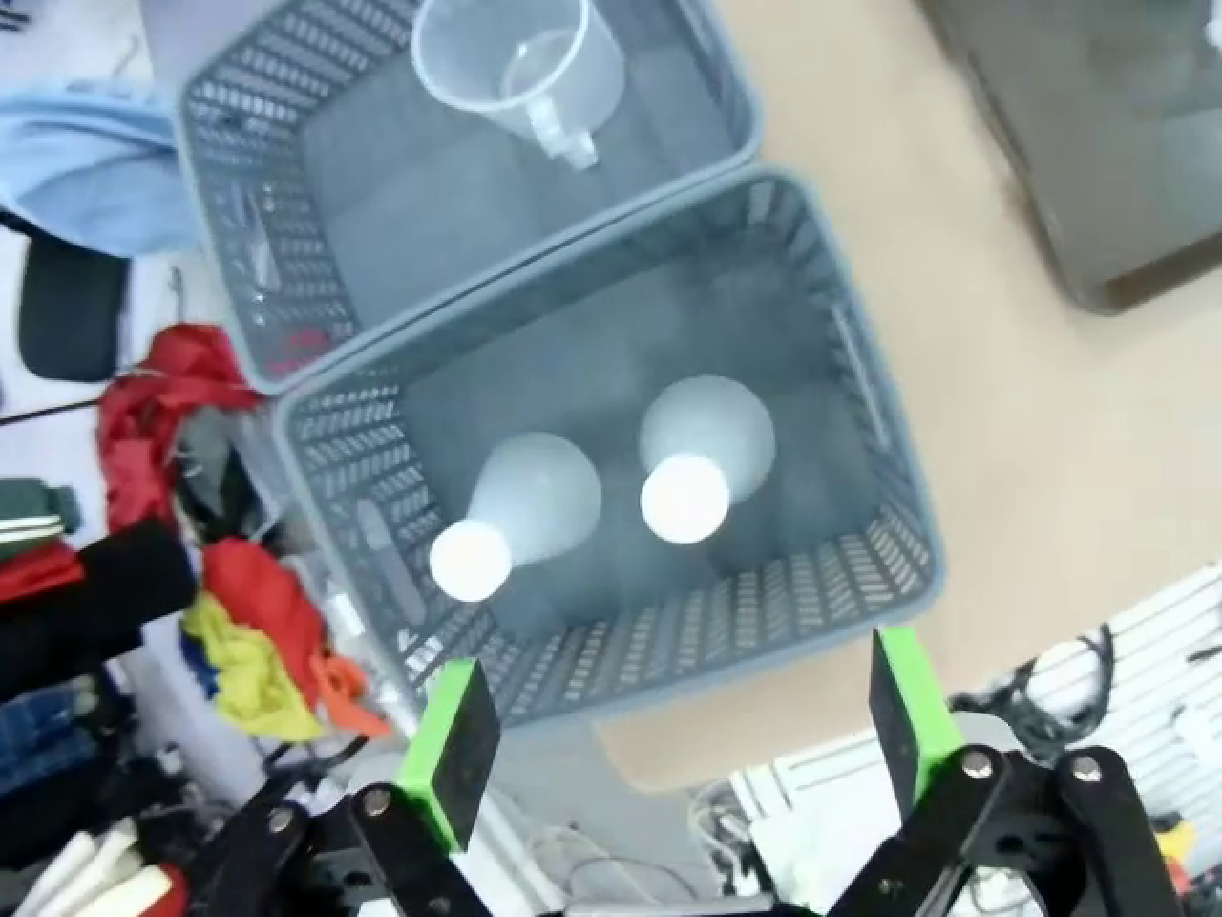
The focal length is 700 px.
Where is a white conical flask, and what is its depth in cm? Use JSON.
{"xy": [537, 501], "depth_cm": 38.3}
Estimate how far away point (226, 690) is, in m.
1.380
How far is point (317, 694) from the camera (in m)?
1.364
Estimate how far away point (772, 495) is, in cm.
43.3
